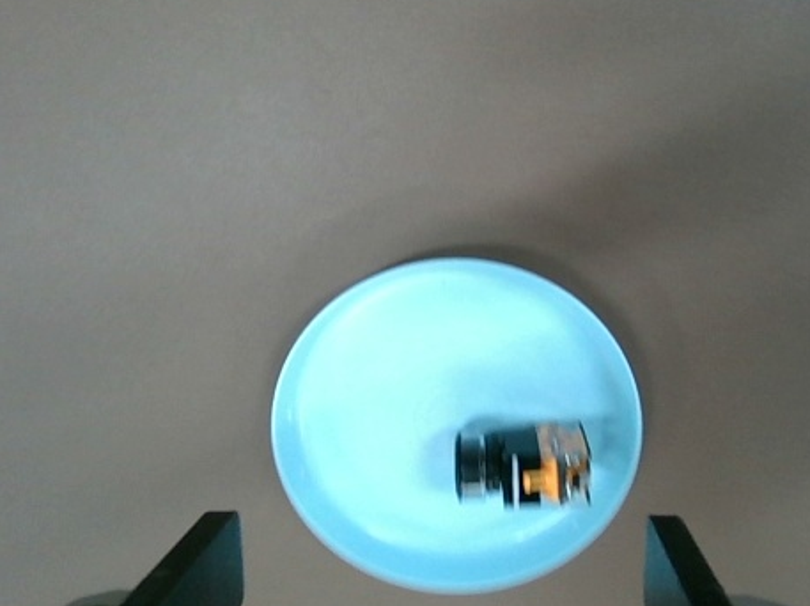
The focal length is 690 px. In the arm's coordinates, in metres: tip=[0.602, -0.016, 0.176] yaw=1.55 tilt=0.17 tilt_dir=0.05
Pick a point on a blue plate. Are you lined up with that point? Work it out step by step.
Blue plate: pixel (435, 348)
Going straight down, the gripper lands at: (460, 324)
Gap right in the picture ~ -0.014 m
Gap up in the picture ~ -0.012 m
Picture right, in the arm's axes = (cos(yaw), sin(yaw)) = (cos(1.55), sin(1.55)) = (0.021, 1.000)
Picture up, in the arm's axes = (-sin(yaw), cos(yaw)) = (-1.000, 0.021)
Move = gap right * picture right + gap up * picture up = -0.014 * (0.021, 1.000) + (-0.012) * (-1.000, 0.021) = (0.012, -0.014) m
Target = tip + move = (0.602, -0.016) + (0.012, -0.014) = (0.614, -0.030) m
Length of the move = sqrt(0.012**2 + (-0.014)**2) = 0.018 m
Lined up (within 0.02 m)? 0.018 < 0.02, so yes
